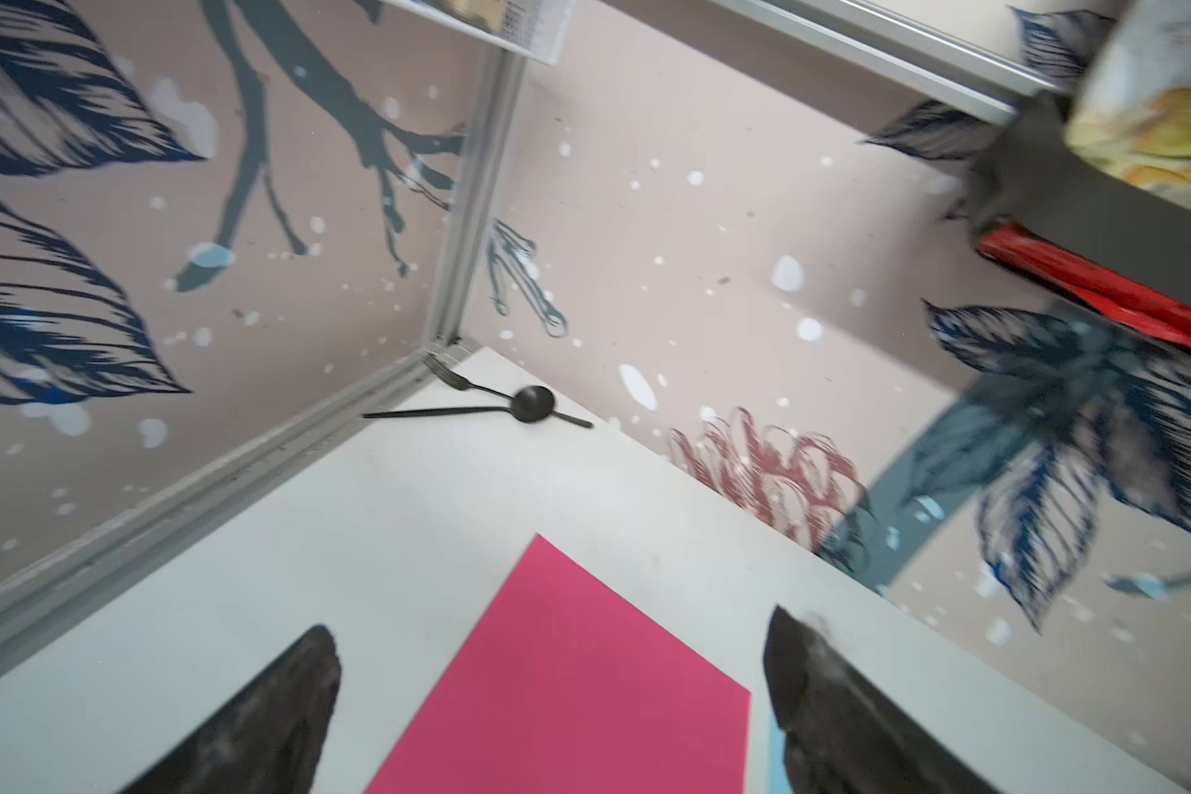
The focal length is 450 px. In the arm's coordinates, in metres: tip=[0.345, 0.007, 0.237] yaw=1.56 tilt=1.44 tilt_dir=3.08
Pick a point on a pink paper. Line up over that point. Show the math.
Pink paper: at (571, 701)
Going straight down, the gripper lands: below the picture
Offset right in the picture ≈ 0.102 m
Offset up in the picture ≈ 0.089 m
Picture right, in the arm's axes = (cos(yaw), sin(yaw)) = (cos(1.56), sin(1.56)) = (0.011, 1.000)
Picture up, in the arm's axes = (-sin(yaw), cos(yaw)) = (-1.000, 0.011)
Move = offset right × picture right + offset up × picture up = 0.102 × (0.011, 1.000) + 0.089 × (-1.000, 0.011) = (-0.088, 0.103) m
New position = tip + move = (0.345, 0.007) + (-0.088, 0.103) = (0.257, 0.110) m
Length of the move = √((-0.088)² + 0.103²) = 0.135 m
Lined up before the move (within 0.02 m)? 0.135 ≥ 0.02, so no
